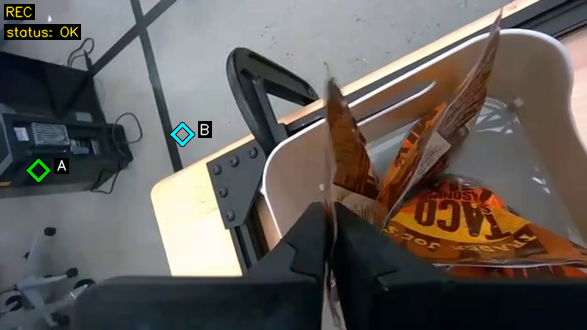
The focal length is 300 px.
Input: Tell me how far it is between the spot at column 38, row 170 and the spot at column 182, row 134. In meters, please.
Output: 0.68 m
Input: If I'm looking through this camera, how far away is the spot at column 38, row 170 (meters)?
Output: 1.38 m
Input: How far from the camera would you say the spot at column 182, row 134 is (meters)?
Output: 1.47 m
